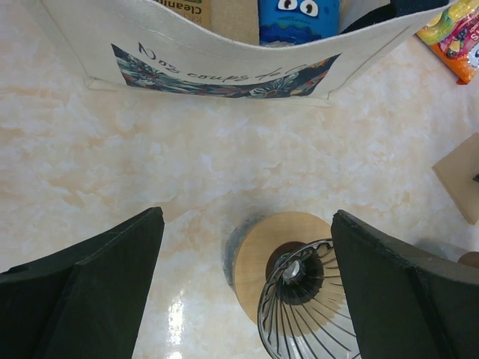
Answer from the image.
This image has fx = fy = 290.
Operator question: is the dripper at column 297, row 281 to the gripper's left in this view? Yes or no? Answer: no
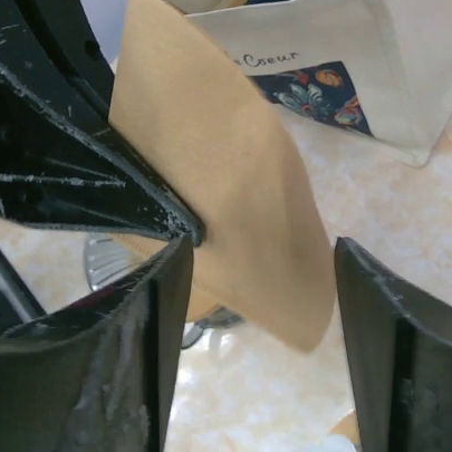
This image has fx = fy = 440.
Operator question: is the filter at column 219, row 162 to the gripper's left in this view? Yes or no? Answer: yes
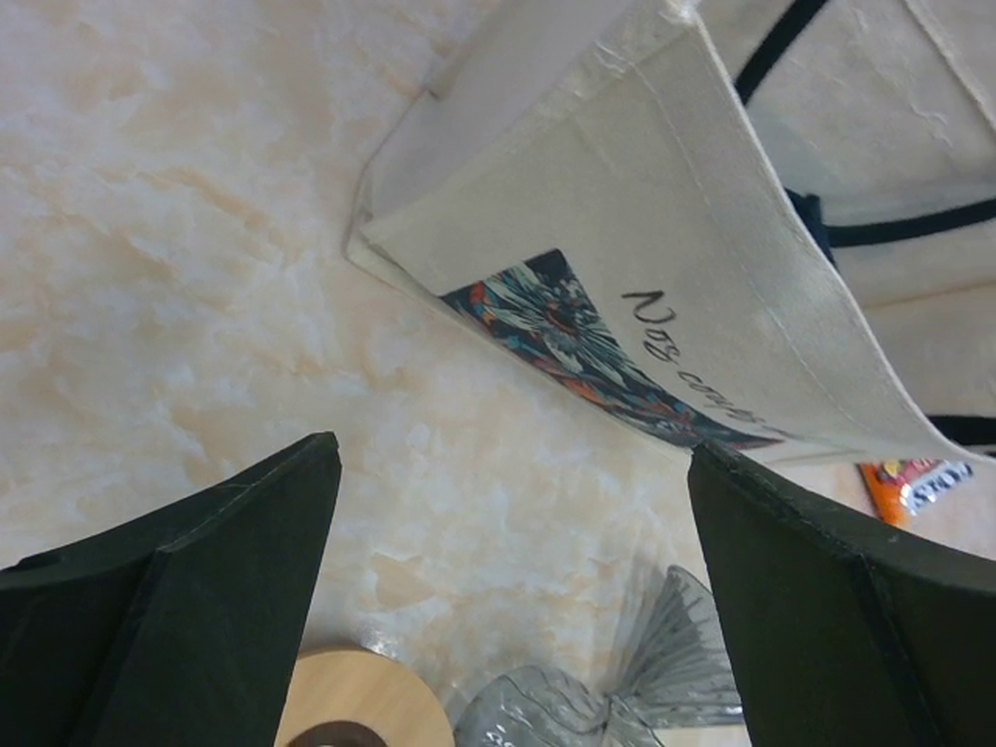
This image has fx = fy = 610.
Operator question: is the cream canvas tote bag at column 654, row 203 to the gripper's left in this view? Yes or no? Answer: no
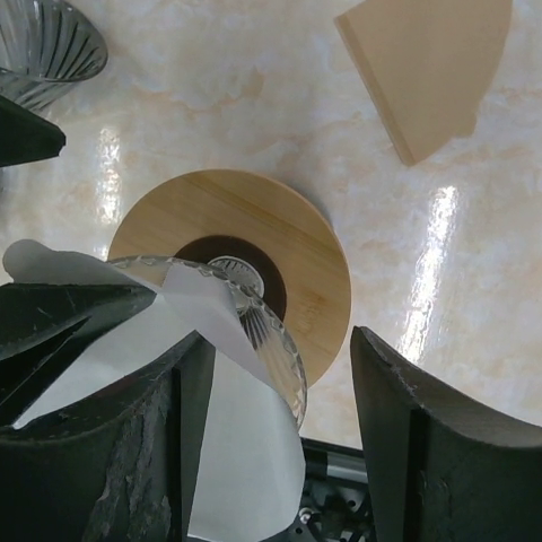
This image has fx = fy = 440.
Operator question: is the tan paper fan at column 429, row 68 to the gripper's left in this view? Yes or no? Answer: no
